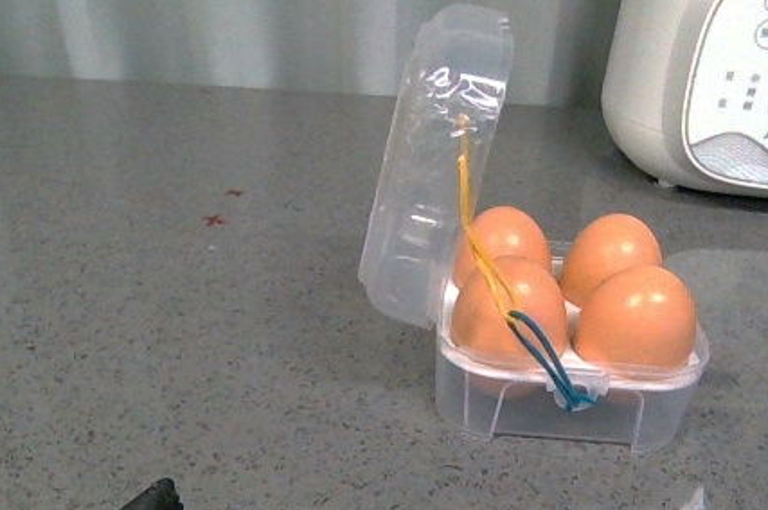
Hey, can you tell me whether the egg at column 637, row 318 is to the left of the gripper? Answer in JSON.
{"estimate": false}

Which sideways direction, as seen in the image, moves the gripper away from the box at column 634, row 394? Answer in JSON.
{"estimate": "left"}

